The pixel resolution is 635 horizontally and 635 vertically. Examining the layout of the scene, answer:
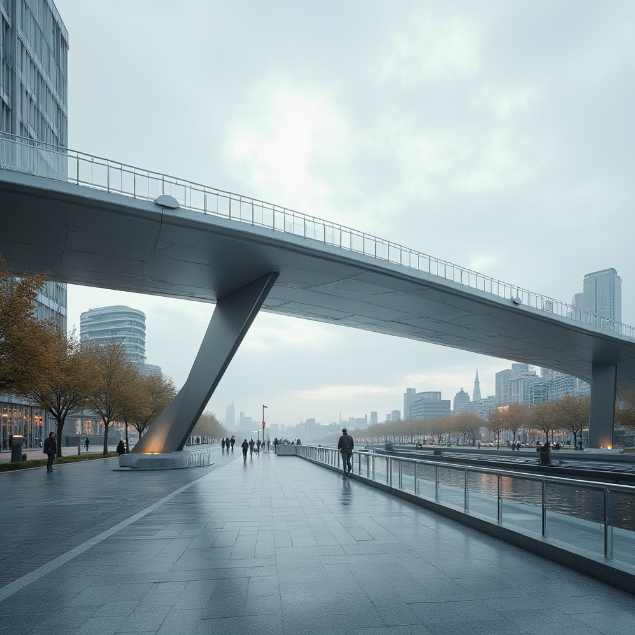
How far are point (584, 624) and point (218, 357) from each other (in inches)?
898

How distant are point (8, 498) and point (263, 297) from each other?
14653mm

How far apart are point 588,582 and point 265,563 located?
3613 mm

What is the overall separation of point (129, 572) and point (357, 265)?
20.0 m

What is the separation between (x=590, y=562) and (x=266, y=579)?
3.48 metres

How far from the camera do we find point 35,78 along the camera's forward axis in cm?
4756

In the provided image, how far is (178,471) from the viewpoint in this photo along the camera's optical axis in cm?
2520

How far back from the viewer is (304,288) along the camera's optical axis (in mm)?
30140

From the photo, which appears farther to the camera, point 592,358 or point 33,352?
point 592,358

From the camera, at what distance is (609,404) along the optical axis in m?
49.9

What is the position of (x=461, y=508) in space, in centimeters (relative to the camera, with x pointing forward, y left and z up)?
(1005, -245, -325)

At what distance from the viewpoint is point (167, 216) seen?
20.5m

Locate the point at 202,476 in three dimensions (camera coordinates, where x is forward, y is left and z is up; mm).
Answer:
(22334, 4327, -6006)

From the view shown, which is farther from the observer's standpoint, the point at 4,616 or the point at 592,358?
the point at 592,358

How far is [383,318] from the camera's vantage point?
37.7 metres

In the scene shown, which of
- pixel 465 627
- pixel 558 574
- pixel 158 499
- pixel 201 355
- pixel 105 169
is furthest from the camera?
pixel 201 355

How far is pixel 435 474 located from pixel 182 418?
1766 cm

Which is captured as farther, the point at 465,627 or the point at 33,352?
the point at 33,352

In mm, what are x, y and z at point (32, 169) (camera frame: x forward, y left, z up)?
(18844, 9066, 4707)

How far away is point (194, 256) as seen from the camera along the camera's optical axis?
24.5 metres

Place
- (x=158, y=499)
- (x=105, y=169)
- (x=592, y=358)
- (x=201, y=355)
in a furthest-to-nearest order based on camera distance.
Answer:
(x=592, y=358)
(x=201, y=355)
(x=105, y=169)
(x=158, y=499)

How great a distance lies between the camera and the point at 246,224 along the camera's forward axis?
22.1 metres

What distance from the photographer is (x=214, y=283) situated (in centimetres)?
2801
